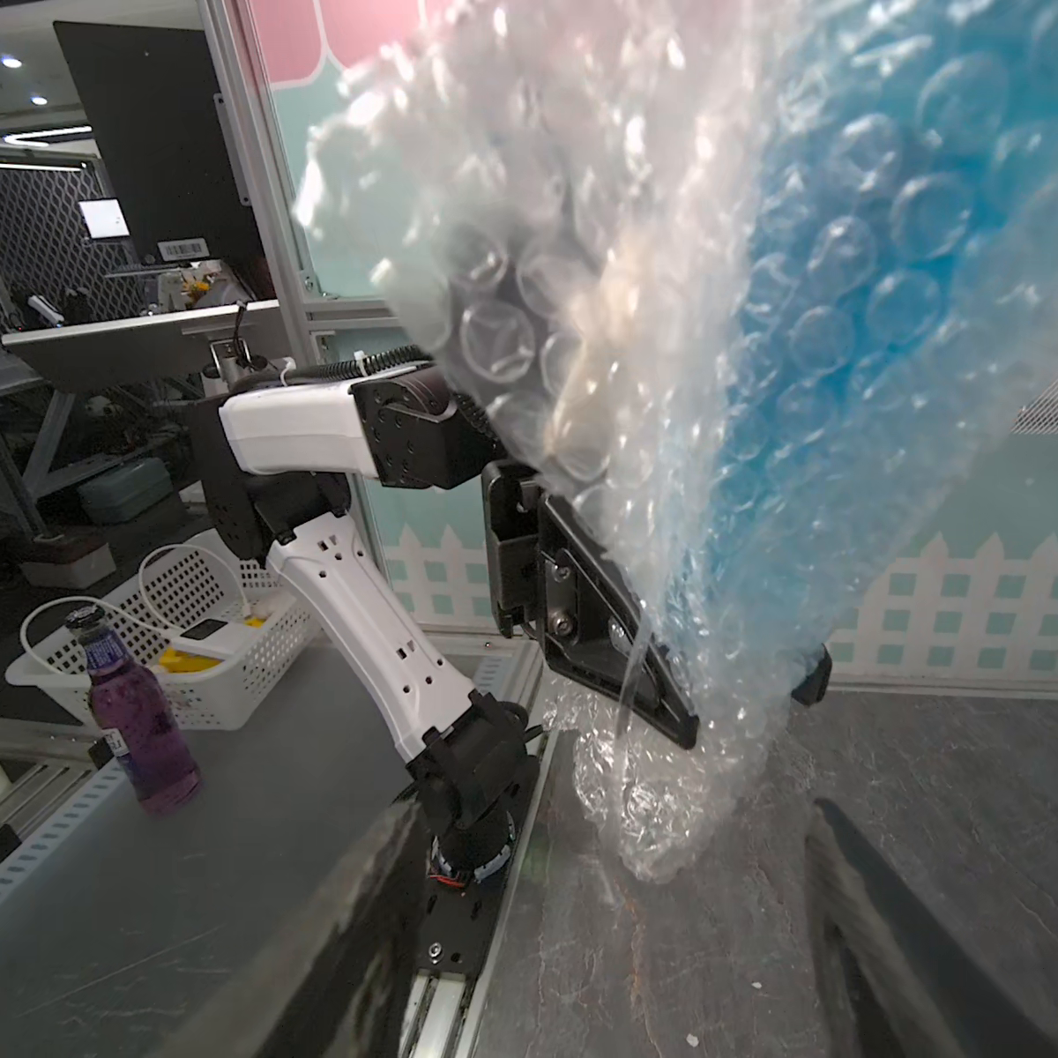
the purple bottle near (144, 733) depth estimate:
58.0 cm
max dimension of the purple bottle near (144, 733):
21.1 cm
